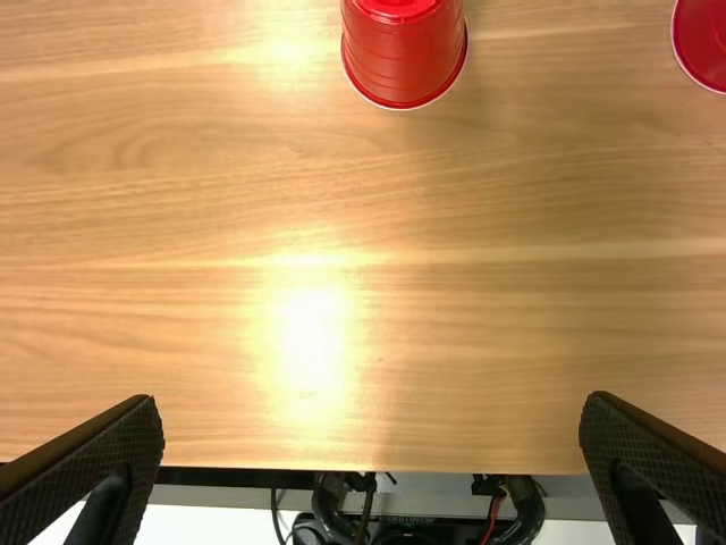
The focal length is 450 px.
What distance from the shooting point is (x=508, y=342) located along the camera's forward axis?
0.347m

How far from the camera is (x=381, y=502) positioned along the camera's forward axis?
0.388 m

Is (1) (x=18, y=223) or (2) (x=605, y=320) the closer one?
(2) (x=605, y=320)

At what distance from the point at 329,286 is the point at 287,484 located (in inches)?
7.60

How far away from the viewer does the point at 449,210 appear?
0.342 m

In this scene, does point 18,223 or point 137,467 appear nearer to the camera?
point 137,467

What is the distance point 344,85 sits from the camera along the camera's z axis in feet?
1.113

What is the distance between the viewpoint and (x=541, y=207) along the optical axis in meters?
0.335

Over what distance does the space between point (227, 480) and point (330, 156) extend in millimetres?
309

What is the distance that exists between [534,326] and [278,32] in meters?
0.302

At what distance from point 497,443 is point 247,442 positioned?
0.683ft

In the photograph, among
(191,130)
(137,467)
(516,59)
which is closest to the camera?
(137,467)

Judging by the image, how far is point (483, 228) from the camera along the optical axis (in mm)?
341

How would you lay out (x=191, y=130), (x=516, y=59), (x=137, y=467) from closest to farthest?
(x=137, y=467)
(x=516, y=59)
(x=191, y=130)

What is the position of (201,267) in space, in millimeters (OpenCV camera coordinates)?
(-137, -3, 366)

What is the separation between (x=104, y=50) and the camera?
35.4 cm

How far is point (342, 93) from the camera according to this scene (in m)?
0.340

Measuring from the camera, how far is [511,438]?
355mm

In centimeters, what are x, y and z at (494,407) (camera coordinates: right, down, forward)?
(10.2, 10.9, 35.4)

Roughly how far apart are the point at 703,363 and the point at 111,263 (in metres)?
0.481

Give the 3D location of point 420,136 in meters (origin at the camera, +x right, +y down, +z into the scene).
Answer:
(0.041, -0.102, 0.338)

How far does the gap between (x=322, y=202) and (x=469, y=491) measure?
0.282 m

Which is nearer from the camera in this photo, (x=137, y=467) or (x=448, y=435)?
(x=137, y=467)
